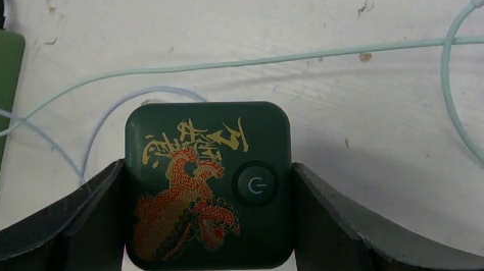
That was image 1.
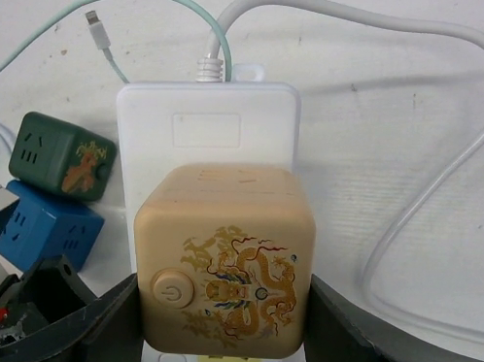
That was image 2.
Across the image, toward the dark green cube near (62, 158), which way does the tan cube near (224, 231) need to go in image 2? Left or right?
left

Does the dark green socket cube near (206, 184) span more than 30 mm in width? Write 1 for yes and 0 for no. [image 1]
1

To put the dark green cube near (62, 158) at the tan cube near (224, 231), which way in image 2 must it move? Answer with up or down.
down

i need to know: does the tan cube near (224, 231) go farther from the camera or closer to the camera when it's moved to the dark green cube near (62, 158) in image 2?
farther

